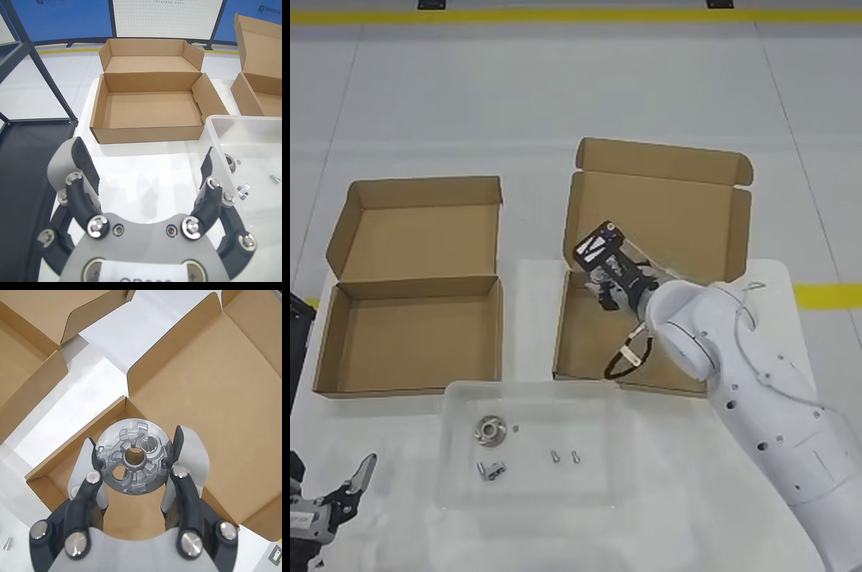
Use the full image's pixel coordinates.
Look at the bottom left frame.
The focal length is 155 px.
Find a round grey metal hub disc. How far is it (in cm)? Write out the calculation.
Pixel: (134, 460)
Endpoints: (125, 419), (146, 493)
Size in the image = sqrt((146 - 125)^2 + (493 - 419)^2) = 77 px
Actual size: about 5.7 cm
Distance = focal length * actual size / size in the image = 155 * 5.7 / 77 = 11.5 cm
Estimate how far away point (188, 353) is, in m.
0.231
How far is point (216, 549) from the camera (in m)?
0.063
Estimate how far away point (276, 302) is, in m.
0.198
